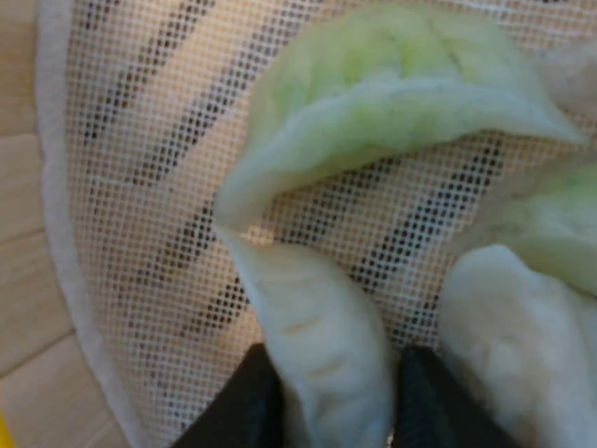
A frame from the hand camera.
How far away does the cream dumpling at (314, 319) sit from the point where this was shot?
About 9.8 cm.
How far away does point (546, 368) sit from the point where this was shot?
About 8.7 cm.
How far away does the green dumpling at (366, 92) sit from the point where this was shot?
About 8.8 cm.
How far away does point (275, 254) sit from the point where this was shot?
About 10.5 cm.
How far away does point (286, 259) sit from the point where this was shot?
About 10.4 cm.
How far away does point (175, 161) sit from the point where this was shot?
About 12.2 cm.
